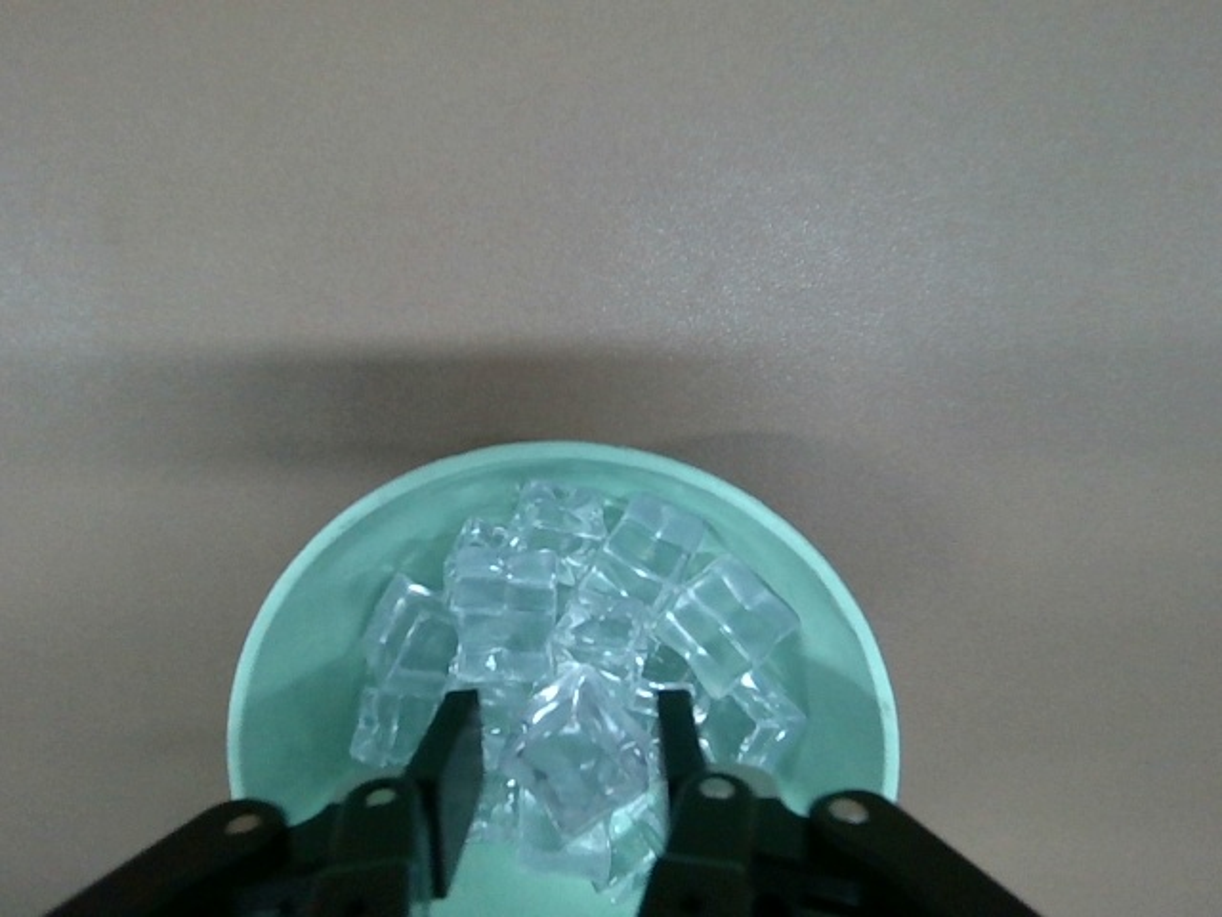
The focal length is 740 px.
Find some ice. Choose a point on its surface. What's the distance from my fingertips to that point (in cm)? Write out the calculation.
Where the fingertips would meet: pixel (566, 730), depth: about 16.4 cm
Ice: pixel (722, 621), depth: about 17.6 cm
Ahead = object depth - fingertip depth = 17.6 - 16.4 = 1.2 cm
Right of the fingertips: about 3.6 cm
Down from the fingertips: about -2.2 cm
Straight-line distance = sqrt(ahead^2 + right^2 + down^2) = sqrt(1.2^2 + 3.6^2 + (-2.2)^2) = 4.4 cm
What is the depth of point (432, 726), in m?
0.141
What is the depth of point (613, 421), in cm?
19.3
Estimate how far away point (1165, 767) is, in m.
0.207
